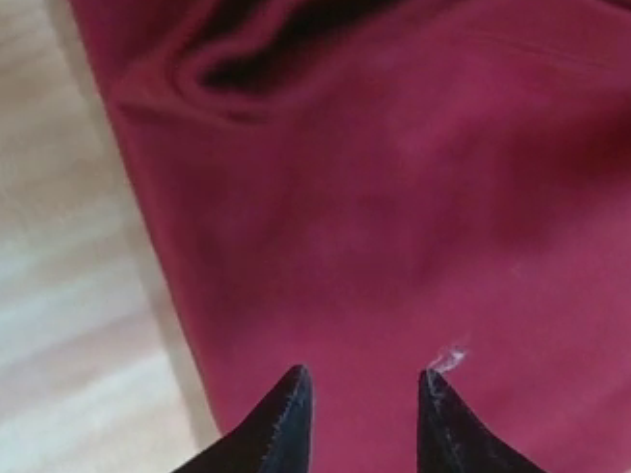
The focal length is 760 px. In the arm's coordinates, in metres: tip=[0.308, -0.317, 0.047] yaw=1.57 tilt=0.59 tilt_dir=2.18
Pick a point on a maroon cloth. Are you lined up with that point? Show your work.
Maroon cloth: at (523, 109)
Spot straight below the gripper: (294, 311)
Error right in the image ≈ 0.060 m
Error up in the image ≈ 0.039 m
Image right, in the arm's axes = (cos(yaw), sin(yaw)) = (cos(1.57), sin(1.57)) = (0.001, 1.000)
Image up, in the arm's axes = (-sin(yaw), cos(yaw)) = (-1.000, 0.001)
Move = error right × image right + error up × image up = 0.060 × (0.001, 1.000) + 0.039 × (-1.000, 0.001) = (-0.039, 0.060) m
New position = tip + move = (0.308, -0.317) + (-0.039, 0.060) = (0.269, -0.257) m
Distance to move = √((-0.039)² + 0.060²) = 0.072 m
Lined up (within 0.02 m)? 0.072 ≥ 0.02, so no
